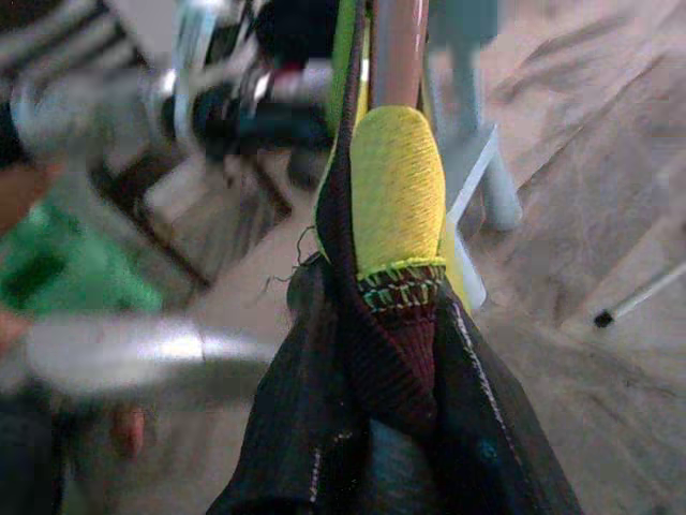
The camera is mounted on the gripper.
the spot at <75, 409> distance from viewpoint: 396 mm
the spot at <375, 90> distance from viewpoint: 82 mm
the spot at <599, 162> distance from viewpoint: 1097 mm
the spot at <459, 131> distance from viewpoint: 954 mm
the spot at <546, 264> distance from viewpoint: 982 mm
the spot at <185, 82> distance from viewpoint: 294 mm
